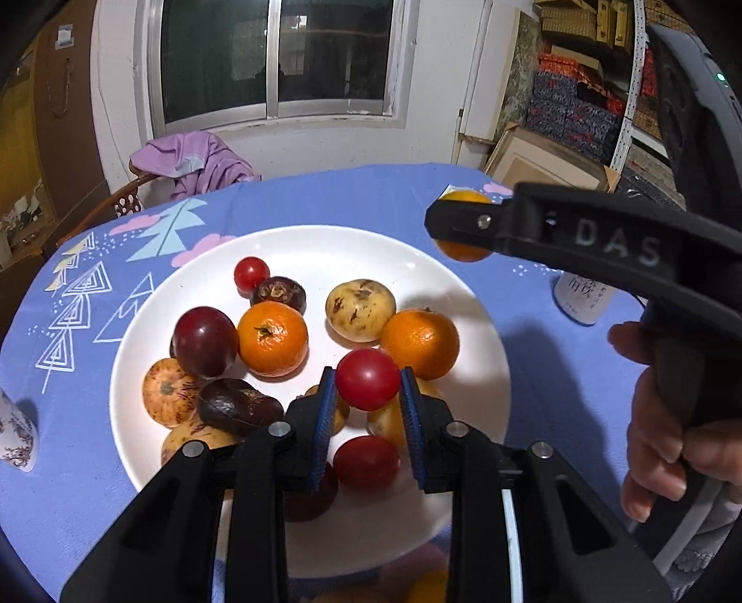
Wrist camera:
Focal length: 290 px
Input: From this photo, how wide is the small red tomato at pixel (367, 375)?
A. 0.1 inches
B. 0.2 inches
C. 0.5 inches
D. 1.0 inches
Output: D. 1.0 inches
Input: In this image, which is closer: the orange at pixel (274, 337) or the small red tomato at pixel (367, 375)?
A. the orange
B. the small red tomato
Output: B. the small red tomato
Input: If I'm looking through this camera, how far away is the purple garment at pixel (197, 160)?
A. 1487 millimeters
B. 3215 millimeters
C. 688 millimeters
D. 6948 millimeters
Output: C. 688 millimeters
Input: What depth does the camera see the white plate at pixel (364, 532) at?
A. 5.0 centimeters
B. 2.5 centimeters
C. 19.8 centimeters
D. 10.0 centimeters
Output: D. 10.0 centimeters
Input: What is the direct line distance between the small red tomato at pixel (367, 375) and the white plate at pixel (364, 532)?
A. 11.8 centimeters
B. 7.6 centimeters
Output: B. 7.6 centimeters
